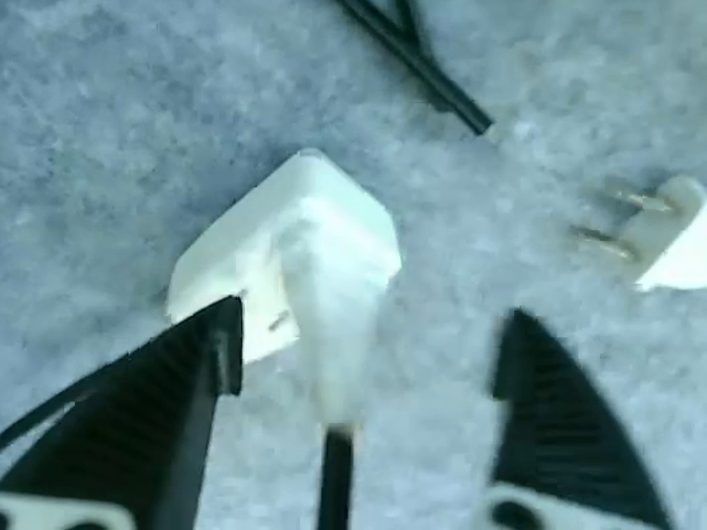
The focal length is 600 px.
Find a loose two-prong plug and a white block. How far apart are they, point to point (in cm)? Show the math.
Loose two-prong plug: pixel (654, 228), depth ≈ 12.3 cm
White block: pixel (252, 249), depth ≈ 12.1 cm
Offset in the image plane ≈ 8.2 cm
Depth offset = 12.3 - 12.1 = 0.2 cm
Straight-line distance = √(offset in the image plane² + depth offset²) = √(8.2² + 0.2²) = 8.2 cm
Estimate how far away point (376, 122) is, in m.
0.122
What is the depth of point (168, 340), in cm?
11.0
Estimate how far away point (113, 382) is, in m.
0.099
